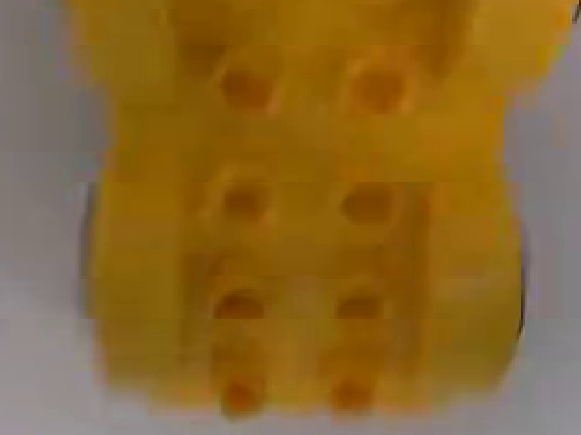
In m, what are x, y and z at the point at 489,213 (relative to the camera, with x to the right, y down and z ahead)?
(0.025, -0.001, 0.108)

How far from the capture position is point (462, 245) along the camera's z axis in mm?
107

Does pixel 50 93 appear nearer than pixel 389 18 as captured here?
No

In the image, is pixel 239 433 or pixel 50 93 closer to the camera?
pixel 50 93

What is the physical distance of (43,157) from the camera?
131 mm

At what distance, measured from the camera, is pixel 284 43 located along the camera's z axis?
0.097 meters

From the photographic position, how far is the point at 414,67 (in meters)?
0.099

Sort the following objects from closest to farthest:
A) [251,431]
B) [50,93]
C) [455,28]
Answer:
[455,28] → [50,93] → [251,431]

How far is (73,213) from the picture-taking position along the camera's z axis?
136 millimetres

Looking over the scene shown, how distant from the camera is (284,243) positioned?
109 mm

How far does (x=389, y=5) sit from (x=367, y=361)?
49 mm

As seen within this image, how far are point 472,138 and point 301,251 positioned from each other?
26 mm

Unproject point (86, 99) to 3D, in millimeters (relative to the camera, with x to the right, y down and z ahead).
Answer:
(-31, -18, 126)

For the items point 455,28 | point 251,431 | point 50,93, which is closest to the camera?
point 455,28

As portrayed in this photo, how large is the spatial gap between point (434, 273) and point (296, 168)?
0.022 meters

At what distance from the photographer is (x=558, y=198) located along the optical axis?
13.9cm

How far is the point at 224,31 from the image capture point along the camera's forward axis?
9.5cm

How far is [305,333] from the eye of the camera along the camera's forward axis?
4.52 inches

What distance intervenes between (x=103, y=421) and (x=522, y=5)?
0.111 m

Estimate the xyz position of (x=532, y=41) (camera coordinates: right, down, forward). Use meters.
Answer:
(0.027, -0.020, 0.093)

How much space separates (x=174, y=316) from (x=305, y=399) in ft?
0.078

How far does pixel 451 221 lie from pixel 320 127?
0.067ft

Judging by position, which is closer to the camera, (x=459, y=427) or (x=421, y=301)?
(x=421, y=301)
